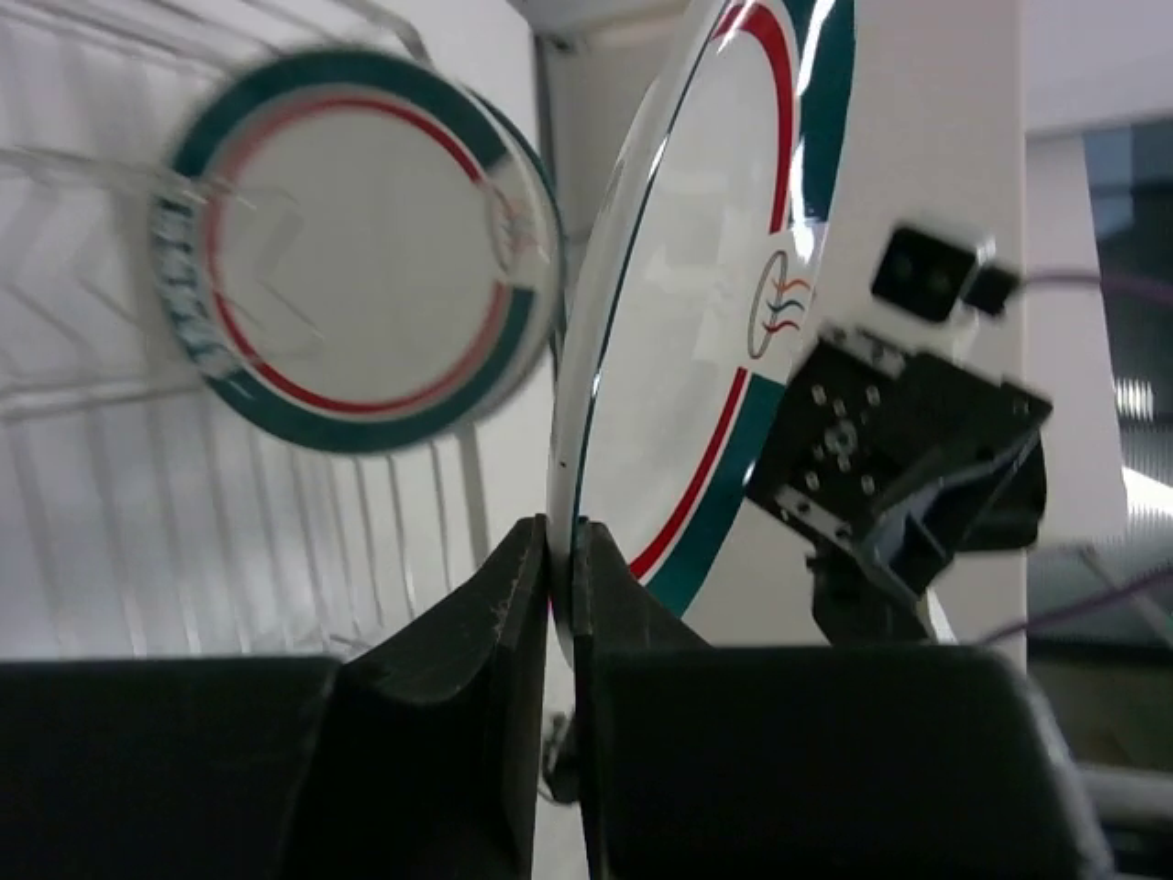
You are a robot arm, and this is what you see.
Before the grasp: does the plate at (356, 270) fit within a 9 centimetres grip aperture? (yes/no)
no
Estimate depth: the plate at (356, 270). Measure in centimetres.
39 centimetres
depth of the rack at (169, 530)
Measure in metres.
0.38 metres
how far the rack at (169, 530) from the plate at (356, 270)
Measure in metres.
0.17 metres
